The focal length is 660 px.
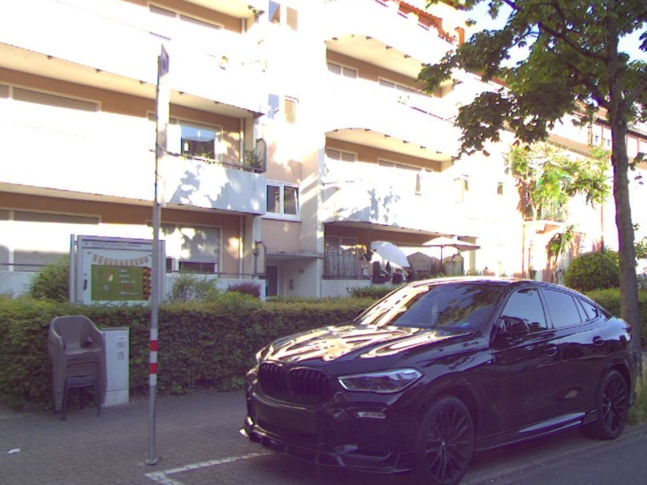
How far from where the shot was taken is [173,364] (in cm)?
924

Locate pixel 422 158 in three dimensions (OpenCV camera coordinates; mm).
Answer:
(3617, -2951, 24677)

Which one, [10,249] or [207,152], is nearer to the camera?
[10,249]

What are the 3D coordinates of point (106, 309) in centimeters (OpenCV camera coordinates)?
(-292, 87, 874)

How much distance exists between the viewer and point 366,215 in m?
20.1

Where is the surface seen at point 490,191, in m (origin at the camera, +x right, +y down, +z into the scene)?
(6.78, -1.99, 27.41)

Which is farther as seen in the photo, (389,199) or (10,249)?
(389,199)

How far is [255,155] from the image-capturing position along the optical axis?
18.5 meters

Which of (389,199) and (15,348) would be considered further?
(389,199)

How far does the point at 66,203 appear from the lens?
1563 centimetres

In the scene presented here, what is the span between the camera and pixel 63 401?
27.0ft

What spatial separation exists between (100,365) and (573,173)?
2600 cm

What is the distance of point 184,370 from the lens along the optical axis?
9374 millimetres

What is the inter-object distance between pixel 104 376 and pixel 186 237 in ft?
33.5

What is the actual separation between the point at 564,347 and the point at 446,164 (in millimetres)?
19474

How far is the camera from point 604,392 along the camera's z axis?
22.8ft

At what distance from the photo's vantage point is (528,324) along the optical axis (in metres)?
5.89

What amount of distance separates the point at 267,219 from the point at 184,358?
35.7 feet

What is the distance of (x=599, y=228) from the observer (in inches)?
1312

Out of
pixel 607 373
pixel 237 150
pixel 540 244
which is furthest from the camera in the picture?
pixel 540 244

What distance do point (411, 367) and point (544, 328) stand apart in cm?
211

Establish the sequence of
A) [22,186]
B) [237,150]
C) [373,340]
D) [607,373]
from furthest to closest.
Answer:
[237,150] > [22,186] > [607,373] > [373,340]

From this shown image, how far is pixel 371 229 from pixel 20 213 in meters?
11.5
